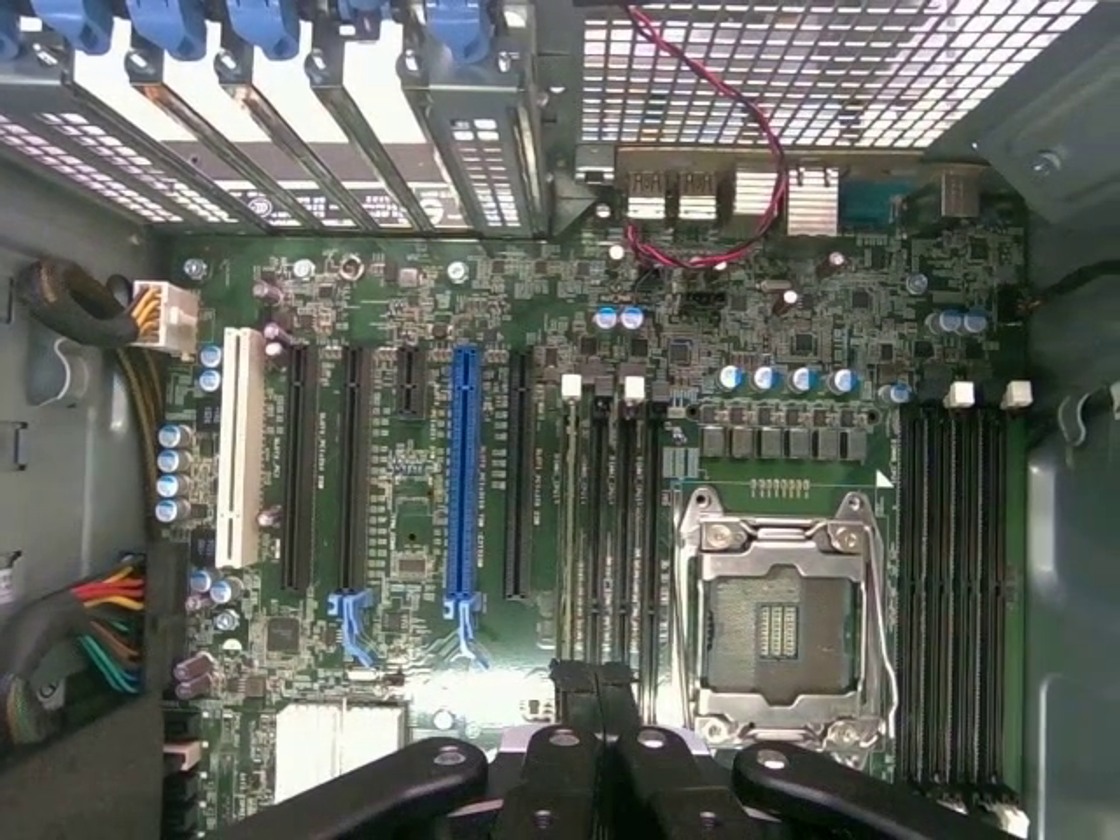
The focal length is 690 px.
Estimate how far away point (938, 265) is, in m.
0.256
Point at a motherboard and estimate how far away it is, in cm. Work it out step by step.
Location: (480, 464)
Opposite edges: (169, 534), (1020, 491)
Span in the image = √((1020 − 169)² + (534 − 491)²) = 852 px
Physical span ≈ 31.7 cm
Depth = focal length × physical span / span in the image = 690 × 31.7 / 852 = 25.7 cm
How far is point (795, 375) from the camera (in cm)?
24.7
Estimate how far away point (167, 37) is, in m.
0.142
